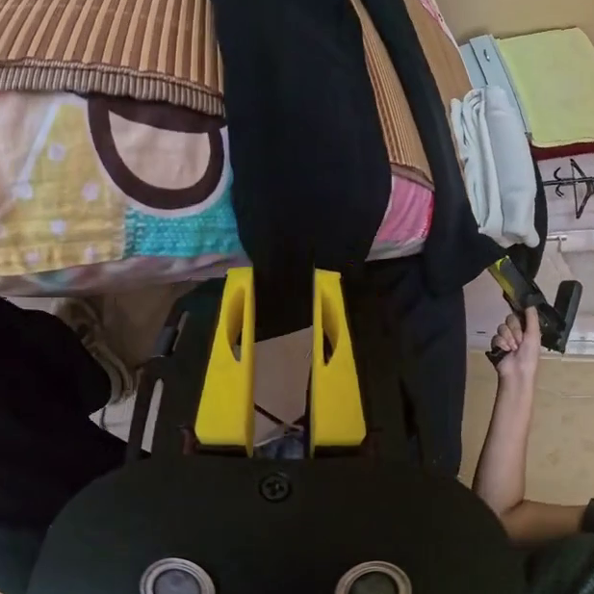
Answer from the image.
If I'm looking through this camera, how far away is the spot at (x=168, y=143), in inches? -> 3.9
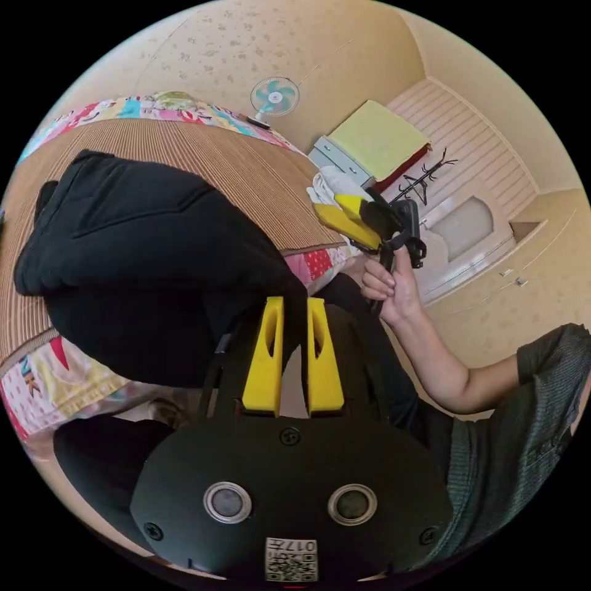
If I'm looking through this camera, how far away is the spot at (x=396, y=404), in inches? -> 10.7
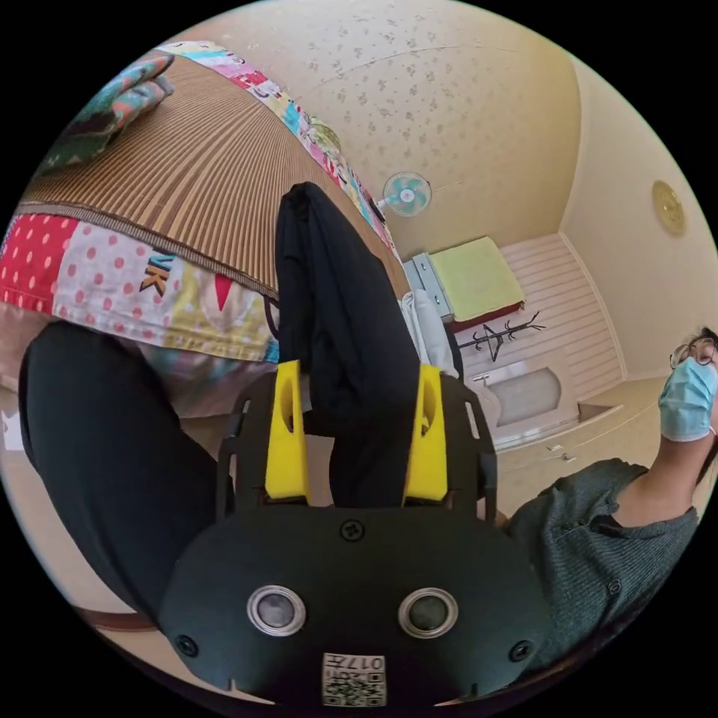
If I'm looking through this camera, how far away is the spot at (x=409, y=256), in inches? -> 85.6
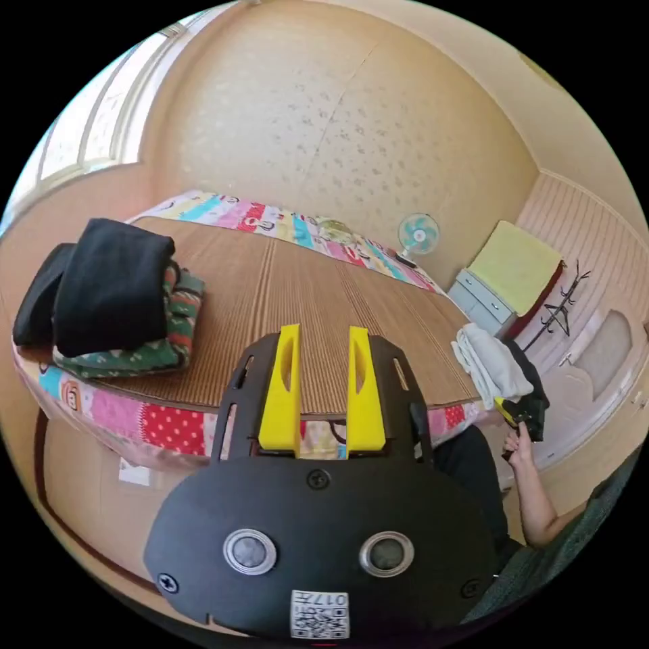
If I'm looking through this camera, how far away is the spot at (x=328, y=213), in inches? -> 55.0
